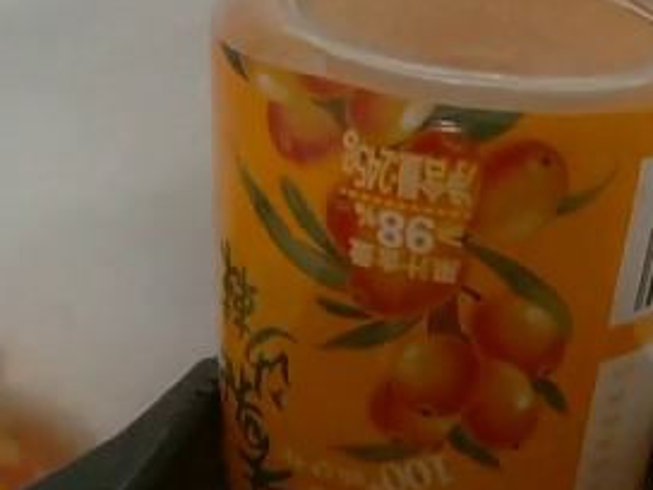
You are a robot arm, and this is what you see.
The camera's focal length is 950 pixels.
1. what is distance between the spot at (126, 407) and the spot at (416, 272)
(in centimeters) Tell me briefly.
The distance separating the spot at (126, 407) and the spot at (416, 272) is roughly 12.9 cm.
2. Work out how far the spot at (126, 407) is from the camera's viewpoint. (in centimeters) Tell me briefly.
The range from the camera to the spot at (126, 407) is 21.2 cm.
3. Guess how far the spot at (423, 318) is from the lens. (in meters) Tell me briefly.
Relative to the camera, the spot at (423, 318) sits at a depth of 0.101 m.
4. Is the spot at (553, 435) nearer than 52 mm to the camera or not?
No
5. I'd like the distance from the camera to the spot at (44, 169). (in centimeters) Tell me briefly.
The range from the camera to the spot at (44, 169) is 20.3 cm.
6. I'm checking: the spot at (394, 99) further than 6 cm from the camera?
Yes
